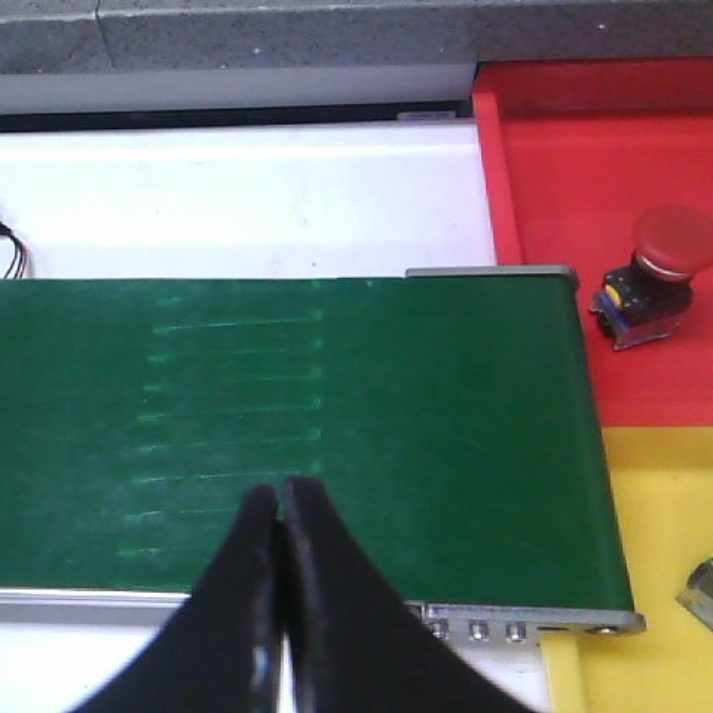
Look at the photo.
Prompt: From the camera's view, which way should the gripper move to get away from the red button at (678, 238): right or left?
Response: left

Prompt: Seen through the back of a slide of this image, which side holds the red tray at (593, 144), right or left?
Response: left

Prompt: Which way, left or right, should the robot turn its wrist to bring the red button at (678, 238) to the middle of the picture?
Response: right

